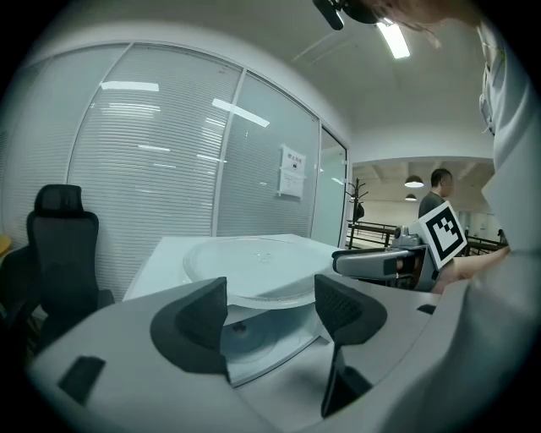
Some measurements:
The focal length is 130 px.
Query: how far apart the surface at 364,128 and the surface at 303,153
Give it in mm. Number only.
Result: 1812
Query: For this image, determine the depth of the surface at 303,153. Give it in mm. Number only.
Result: 1255
Query: Not the pixel distance, the real one: how far is the surface at 208,138 from the surface at 275,211 in mm? Number only.
Result: 770
Query: Which is farther away in this picture, the surface at 275,211 or the surface at 208,138?
Result: surface at 275,211
